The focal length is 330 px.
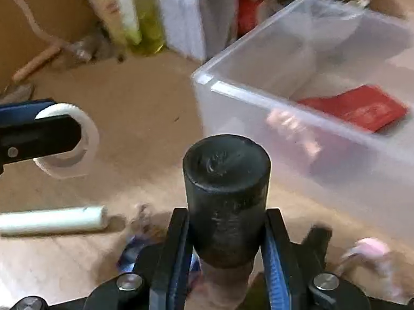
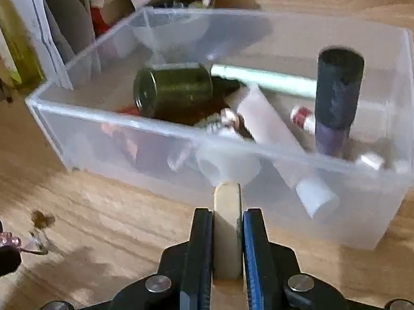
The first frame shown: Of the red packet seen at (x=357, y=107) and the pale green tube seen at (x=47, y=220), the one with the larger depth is the red packet.
